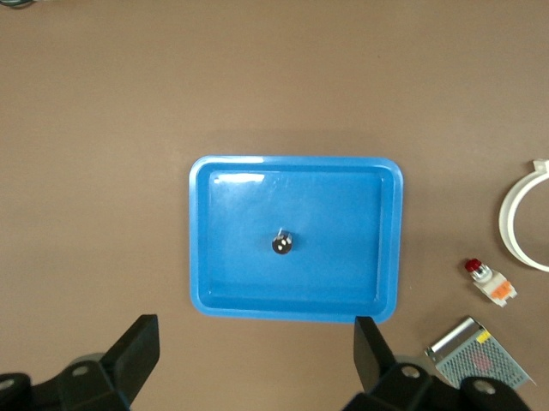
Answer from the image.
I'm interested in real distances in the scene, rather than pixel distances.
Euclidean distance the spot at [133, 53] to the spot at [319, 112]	12.8 inches
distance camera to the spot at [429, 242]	21.4 inches
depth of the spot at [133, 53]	21.6 inches
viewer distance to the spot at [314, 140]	21.3 inches
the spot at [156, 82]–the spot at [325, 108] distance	11.1 inches
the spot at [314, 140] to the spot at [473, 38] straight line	11.4 inches
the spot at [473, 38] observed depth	20.1 inches
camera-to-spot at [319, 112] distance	21.1 inches
